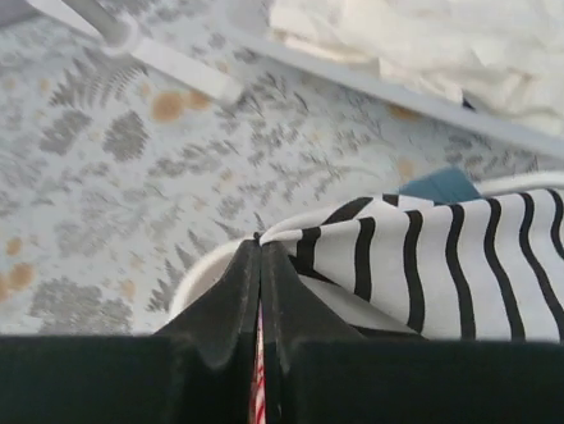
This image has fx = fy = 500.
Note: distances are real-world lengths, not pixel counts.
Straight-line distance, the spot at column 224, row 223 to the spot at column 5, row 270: 27 cm.
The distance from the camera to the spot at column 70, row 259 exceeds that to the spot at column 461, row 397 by 51 cm.
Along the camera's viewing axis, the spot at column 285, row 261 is 12 cm out.
